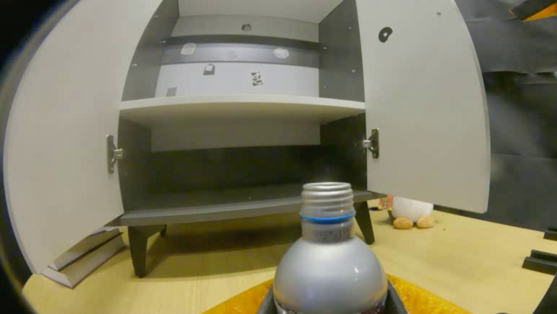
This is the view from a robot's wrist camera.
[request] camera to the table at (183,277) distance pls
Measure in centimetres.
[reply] 33 cm
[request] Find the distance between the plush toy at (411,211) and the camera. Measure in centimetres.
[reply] 47 cm
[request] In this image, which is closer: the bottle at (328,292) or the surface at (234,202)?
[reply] the bottle at (328,292)
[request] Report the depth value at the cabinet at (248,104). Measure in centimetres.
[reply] 36 cm
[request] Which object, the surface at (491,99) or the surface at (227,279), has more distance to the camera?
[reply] the surface at (491,99)
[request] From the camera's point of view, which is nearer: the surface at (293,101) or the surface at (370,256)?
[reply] the surface at (370,256)
